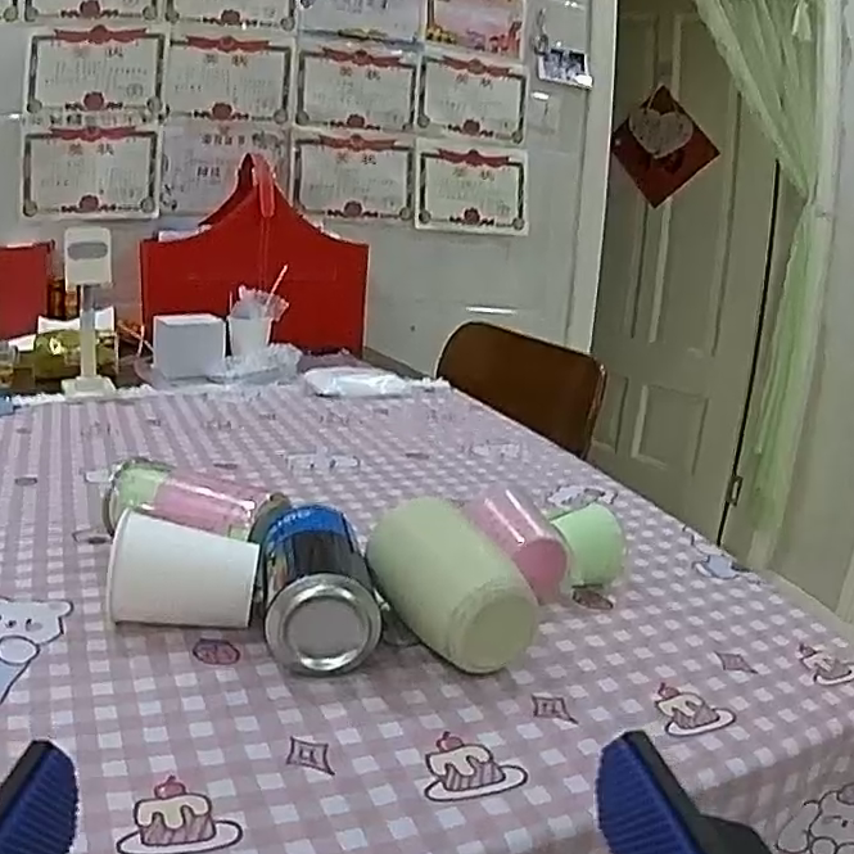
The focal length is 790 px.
If the white cup at x=184, y=570 had been mistakenly moved to exactly where the blue-banded metal cup at x=319, y=591 is, which way would it need to go back in the image, left or right?
Answer: Left.
After a horizontal flip of the picture, would the white cup at x=184, y=570 sit further to the right or left than the blue-banded metal cup at x=319, y=591?
Answer: Right.
